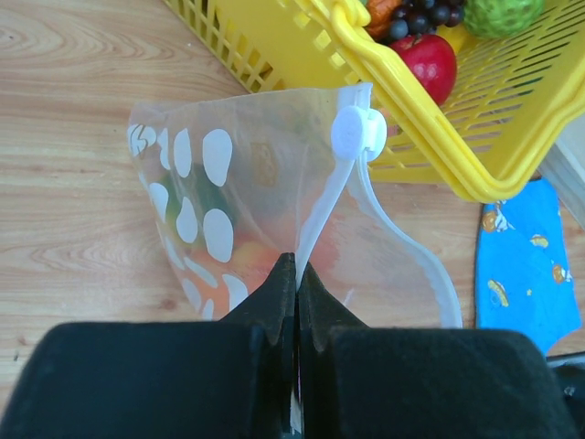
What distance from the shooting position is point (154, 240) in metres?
0.371

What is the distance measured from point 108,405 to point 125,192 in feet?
1.220

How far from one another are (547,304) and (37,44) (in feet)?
2.452

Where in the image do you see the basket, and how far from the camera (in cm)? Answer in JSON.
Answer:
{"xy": [430, 101], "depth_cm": 19.6}

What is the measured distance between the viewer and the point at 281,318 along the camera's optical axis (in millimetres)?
83

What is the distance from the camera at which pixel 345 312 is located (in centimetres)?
9.0

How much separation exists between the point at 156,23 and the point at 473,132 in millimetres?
335

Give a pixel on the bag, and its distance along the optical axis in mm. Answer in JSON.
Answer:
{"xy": [219, 192], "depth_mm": 196}

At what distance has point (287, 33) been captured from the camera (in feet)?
0.811

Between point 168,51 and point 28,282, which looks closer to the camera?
point 28,282

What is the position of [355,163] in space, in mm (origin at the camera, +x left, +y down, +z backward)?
(-17, -18, -110)

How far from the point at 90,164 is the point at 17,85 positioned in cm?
9.3

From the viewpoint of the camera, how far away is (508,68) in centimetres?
32.2

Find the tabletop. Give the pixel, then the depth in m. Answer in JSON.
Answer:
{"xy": [73, 183], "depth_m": 0.347}

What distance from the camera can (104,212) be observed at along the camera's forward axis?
1.166 ft

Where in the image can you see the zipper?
[322, 206]

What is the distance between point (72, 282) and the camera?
1.132 ft

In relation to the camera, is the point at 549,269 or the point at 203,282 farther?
the point at 549,269

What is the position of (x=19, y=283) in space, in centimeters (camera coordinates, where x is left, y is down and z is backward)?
(26.1, 5.7, -33.0)

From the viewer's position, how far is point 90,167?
1.154 feet

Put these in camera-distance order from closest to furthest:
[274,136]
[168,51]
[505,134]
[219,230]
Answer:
[274,136], [219,230], [505,134], [168,51]
